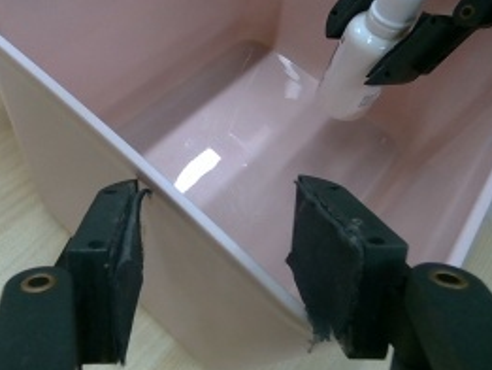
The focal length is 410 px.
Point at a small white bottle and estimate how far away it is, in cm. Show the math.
Location: (376, 29)
Endpoints: (350, 24), (392, 45)
Apparent span = √((392 − 350)² + (45 − 24)²) = 47 px
Physical span ≈ 2.2 cm
Depth = focal length × physical span ÷ apparent span = 410 × 2.2 ÷ 47 = 19.2 cm
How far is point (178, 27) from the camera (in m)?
0.247
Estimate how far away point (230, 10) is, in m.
0.279
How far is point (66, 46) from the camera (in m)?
0.188
